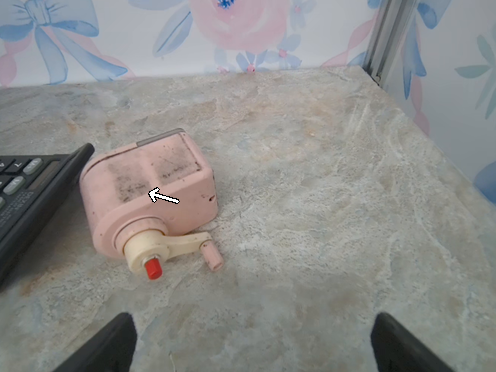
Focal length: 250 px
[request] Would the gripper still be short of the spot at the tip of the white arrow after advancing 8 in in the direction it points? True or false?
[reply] false
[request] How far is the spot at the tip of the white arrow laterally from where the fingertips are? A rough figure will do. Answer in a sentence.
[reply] It comes to 3 in left.
